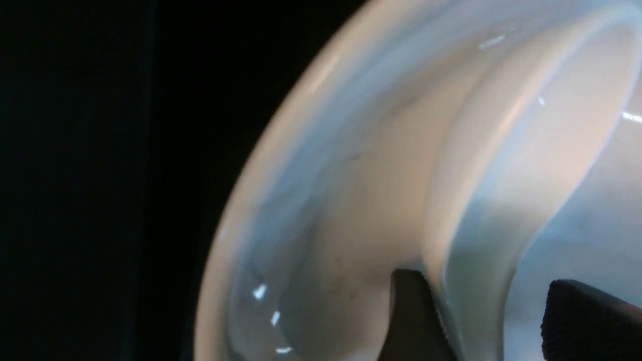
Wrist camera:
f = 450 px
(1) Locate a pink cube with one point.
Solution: Pink cube not found.
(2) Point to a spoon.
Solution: 477,200
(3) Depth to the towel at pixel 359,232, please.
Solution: Not in frame.
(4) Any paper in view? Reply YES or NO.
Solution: NO.
